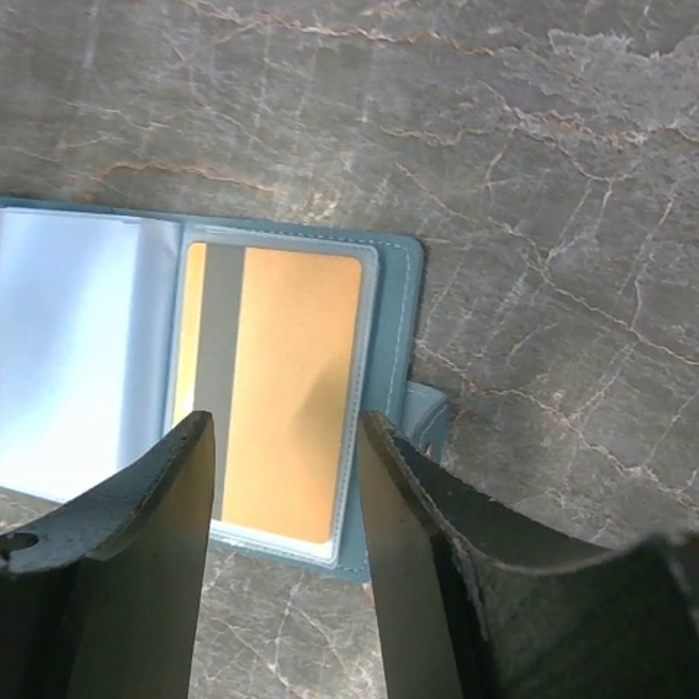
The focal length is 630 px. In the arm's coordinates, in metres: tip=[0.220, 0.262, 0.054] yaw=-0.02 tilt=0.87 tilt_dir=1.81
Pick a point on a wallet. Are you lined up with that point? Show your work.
Wallet: at (150, 316)
Going straight down, the gripper lands at: (323, 404)
Gap right in the picture ~ -0.055 m
Gap up in the picture ~ 0.026 m
Picture right, in the arm's axes = (cos(yaw), sin(yaw)) = (cos(-0.02), sin(-0.02)) = (1.000, -0.020)
Picture up, in the arm's axes = (-sin(yaw), cos(yaw)) = (0.020, 1.000)
Move = gap right * picture right + gap up * picture up = -0.055 * (1.000, -0.020) + 0.026 * (0.020, 1.000) = (-0.054, 0.027) m
Goal = tip + move = (0.220, 0.262) + (-0.054, 0.027) = (0.166, 0.289) m
Length of the move = sqrt((-0.054)**2 + 0.027**2) = 0.060 m
Lined up (within 0.02 m)? 0.060 >= 0.02, so no
